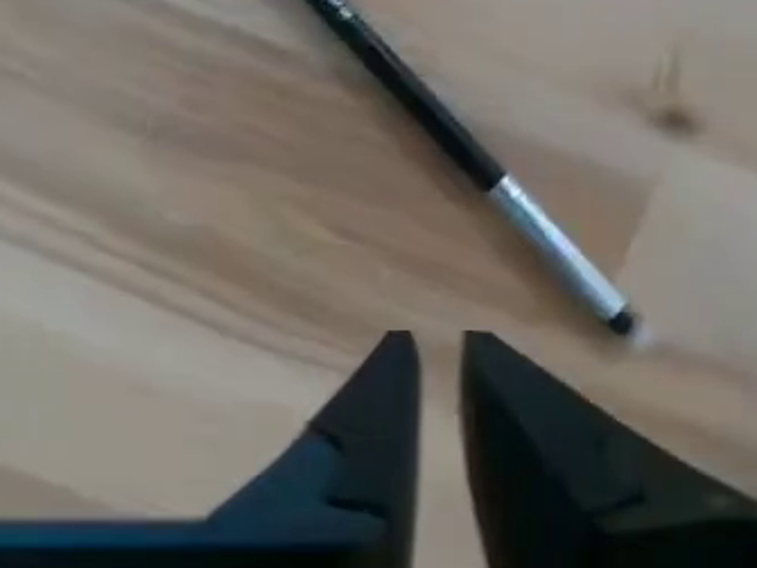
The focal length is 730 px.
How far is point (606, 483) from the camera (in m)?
0.062
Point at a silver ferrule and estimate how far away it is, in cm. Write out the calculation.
Location: (511, 198)
Endpoints: (497, 184), (617, 313)
Apparent size = sqrt((617 - 497)^2 + (313 - 184)^2) = 176 px
Real size: about 4.1 cm
Depth = focal length * real size / apparent size = 730 * 4.1 / 176 = 17.0 cm
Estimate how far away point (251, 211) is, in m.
0.158
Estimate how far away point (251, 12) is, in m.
0.150
